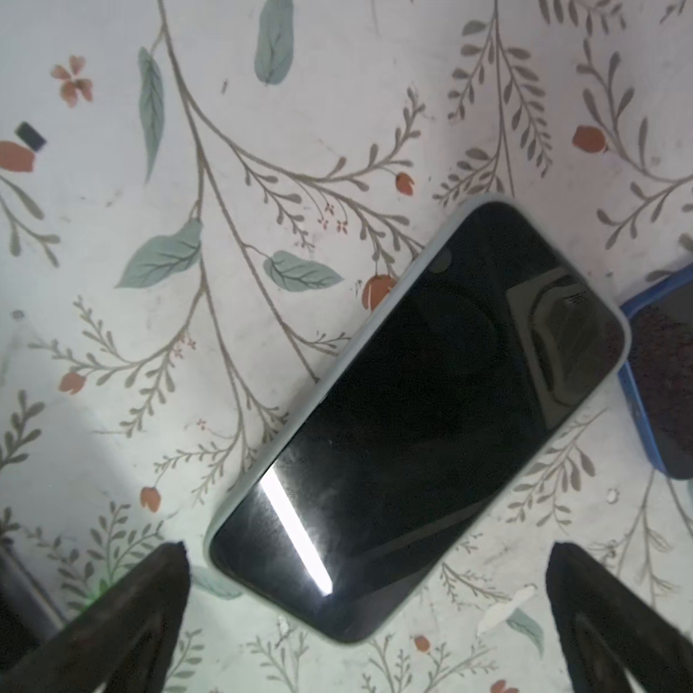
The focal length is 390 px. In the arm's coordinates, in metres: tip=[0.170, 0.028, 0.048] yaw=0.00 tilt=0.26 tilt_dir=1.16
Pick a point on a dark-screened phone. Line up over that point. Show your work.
Dark-screened phone: pixel (417, 420)
Spot straight below the gripper: (353, 479)
Offset right in the image: about 0.021 m
Offset up in the image: about 0.019 m
Image right, in the arm's axes = (cos(yaw), sin(yaw)) = (cos(0.00), sin(0.00)) = (1.000, 0.000)
Image up, in the arm's axes = (-sin(yaw), cos(yaw)) = (0.000, 1.000)
Move = offset right * image right + offset up * image up = 0.021 * (1.000, 0.000) + 0.019 * (0.000, 1.000) = (0.021, 0.019) m
Target = tip + move = (0.170, 0.028) + (0.021, 0.019) = (0.191, 0.047) m
Length of the move = sqrt(0.021^2 + 0.019^2) = 0.028 m
Lined up before moving (within 0.02 m)? 0.028 >= 0.02, so no
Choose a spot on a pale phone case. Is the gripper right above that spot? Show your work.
Pale phone case: pixel (621, 335)
Spot straight below the gripper: (353, 479)
Offset right in the image: about 0.091 m
Offset up in the image: about 0.044 m
Image right, in the arm's axes = (cos(yaw), sin(yaw)) = (cos(0.00), sin(0.00)) = (1.000, 0.000)
Image up, in the arm's axes = (-sin(yaw), cos(yaw)) = (0.000, 1.000)
Move = offset right * image right + offset up * image up = 0.091 * (1.000, 0.000) + 0.044 * (0.000, 1.000) = (0.091, 0.044) m
Target = tip + move = (0.170, 0.028) + (0.091, 0.044) = (0.261, 0.072) m
Length of the move = sqrt(0.091^2 + 0.044^2) = 0.101 m
Lined up (within 0.02 m)? 0.101 >= 0.02, so no
